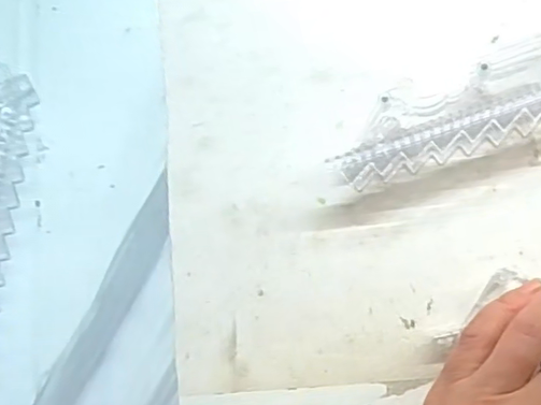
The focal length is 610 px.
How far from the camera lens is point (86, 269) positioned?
13.85 inches

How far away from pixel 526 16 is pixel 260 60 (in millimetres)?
144

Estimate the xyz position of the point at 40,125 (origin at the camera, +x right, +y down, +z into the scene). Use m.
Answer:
(-0.128, -0.043, 0.374)

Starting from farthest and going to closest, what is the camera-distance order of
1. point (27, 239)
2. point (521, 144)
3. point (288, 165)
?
point (27, 239)
point (288, 165)
point (521, 144)

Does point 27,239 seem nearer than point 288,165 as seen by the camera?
No

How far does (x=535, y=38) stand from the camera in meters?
0.305

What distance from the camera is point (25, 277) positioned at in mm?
365

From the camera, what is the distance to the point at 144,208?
0.348 metres

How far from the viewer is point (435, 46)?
321mm

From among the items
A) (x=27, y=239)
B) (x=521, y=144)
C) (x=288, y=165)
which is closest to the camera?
(x=521, y=144)

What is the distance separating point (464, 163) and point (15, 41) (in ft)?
0.880

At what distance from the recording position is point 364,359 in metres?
0.302

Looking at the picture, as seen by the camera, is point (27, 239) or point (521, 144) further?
point (27, 239)

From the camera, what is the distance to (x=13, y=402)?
35.2cm

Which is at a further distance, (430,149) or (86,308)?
(86,308)

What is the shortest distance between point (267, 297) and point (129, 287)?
76mm

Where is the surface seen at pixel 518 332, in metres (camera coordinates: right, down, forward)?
(0.101, 0.053, 0.235)

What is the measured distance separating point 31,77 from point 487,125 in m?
0.259

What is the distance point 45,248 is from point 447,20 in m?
0.253

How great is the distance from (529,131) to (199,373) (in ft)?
0.694

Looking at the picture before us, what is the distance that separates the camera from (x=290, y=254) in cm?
32.3

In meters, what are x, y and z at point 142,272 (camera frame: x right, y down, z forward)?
(-0.067, 0.038, 0.341)

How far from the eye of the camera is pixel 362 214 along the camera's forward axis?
12.43 inches
